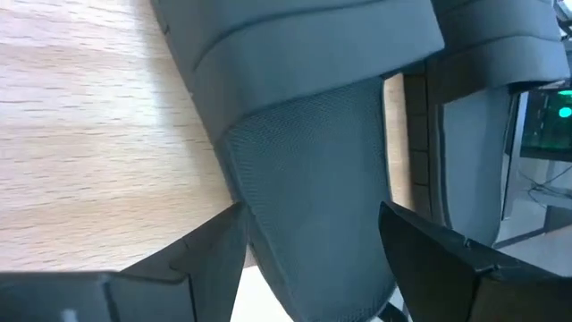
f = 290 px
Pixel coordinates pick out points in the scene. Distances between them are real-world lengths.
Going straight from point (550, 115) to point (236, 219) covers 2768 mm.
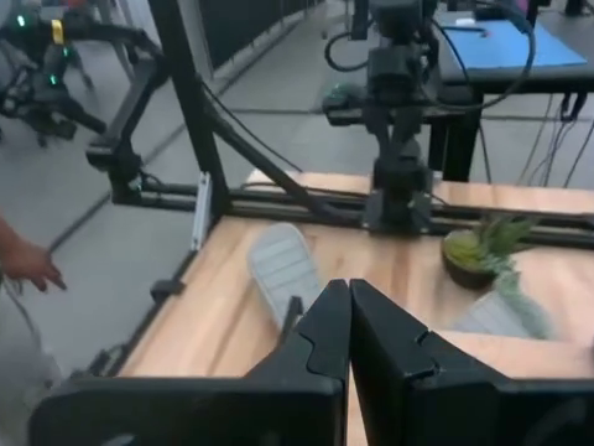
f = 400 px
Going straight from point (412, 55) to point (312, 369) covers 481 mm.
